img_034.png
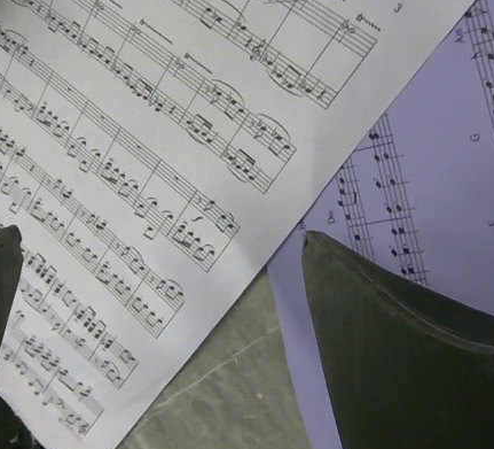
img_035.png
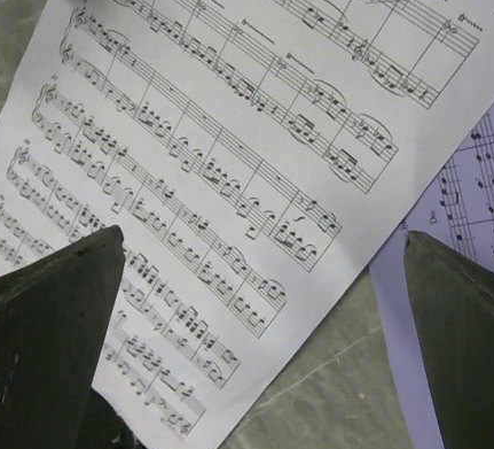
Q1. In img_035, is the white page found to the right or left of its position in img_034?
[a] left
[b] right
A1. b

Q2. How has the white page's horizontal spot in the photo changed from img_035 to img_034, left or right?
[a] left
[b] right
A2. a

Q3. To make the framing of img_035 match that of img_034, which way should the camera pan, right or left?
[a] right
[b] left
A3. a

